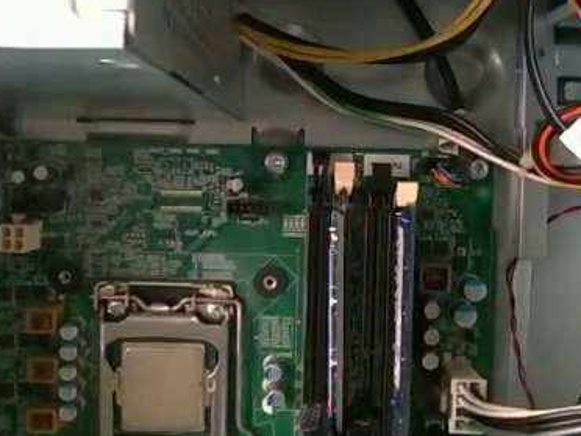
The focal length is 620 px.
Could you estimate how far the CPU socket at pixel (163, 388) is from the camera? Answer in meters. Looks like 0.224 meters.
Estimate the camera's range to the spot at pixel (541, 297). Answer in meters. The camera is 0.239 meters from the spot at pixel (541, 297).
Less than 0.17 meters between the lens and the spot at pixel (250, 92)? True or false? false
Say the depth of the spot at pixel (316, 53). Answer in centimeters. 19.8 centimeters.
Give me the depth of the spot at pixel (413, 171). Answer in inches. Roughly 8.7 inches from the viewpoint.
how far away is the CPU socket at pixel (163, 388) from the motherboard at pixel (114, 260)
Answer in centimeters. Roughly 4.9 centimeters in a straight line.
